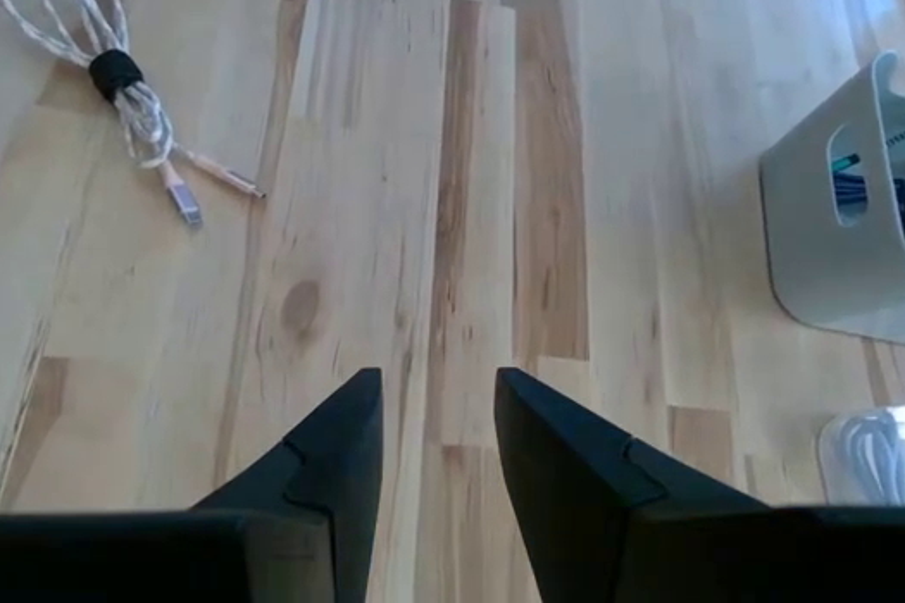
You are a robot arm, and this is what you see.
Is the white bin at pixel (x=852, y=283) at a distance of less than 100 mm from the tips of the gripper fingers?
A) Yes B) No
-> B
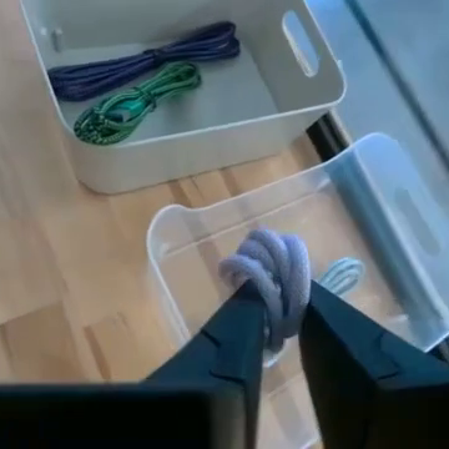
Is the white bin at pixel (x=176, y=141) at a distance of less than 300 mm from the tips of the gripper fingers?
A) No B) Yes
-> B
